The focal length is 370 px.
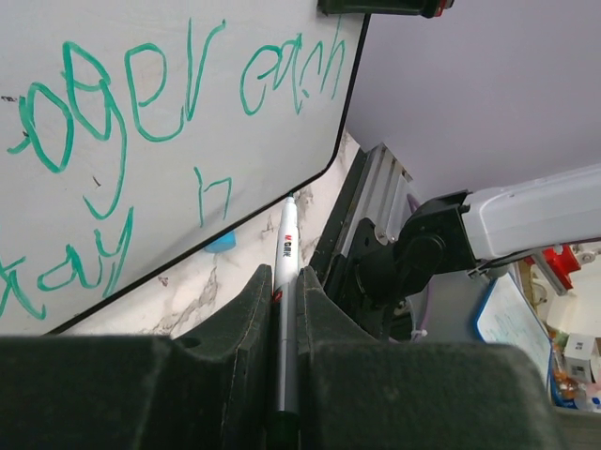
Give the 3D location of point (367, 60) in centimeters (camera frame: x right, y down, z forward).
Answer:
(10.1, -26.5, 57.3)

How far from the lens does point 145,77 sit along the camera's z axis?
0.497ft

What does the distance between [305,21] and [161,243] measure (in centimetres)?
15.1

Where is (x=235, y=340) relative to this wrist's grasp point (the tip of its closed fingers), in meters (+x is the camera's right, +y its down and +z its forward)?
(-0.008, 0.005, -0.071)

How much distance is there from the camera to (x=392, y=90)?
0.592 m

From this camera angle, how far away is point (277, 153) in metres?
0.255

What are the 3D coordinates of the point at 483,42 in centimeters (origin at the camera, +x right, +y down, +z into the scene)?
(25.2, -26.2, 51.0)

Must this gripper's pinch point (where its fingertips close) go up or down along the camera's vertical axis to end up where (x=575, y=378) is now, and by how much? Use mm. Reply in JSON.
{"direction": "down", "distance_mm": 757}

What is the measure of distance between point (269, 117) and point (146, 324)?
0.529ft

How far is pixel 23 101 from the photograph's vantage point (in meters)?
0.125

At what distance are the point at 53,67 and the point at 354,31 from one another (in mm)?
181

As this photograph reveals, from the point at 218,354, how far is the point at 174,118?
0.458ft

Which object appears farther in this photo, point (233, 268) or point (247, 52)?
point (233, 268)

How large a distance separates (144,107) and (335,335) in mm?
133

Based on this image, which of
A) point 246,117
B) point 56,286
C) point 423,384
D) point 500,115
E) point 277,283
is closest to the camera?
point 423,384

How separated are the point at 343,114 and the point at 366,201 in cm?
26.7

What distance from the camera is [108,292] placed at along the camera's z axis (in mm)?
211

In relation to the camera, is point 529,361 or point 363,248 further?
point 363,248

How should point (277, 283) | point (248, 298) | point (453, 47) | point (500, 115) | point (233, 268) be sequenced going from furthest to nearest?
1. point (500, 115)
2. point (453, 47)
3. point (233, 268)
4. point (277, 283)
5. point (248, 298)

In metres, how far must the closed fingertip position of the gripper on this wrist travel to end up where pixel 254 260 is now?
0.198

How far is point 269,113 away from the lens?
0.733ft

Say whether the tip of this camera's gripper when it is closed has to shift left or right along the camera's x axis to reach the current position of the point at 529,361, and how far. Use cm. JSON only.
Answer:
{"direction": "right", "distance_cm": 2.7}

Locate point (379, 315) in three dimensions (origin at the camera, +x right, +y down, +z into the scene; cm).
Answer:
(9.0, 10.0, 42.9)

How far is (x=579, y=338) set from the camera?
80.07 inches

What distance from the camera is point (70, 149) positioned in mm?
146

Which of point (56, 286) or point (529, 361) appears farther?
point (56, 286)

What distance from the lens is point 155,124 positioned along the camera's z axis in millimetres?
169
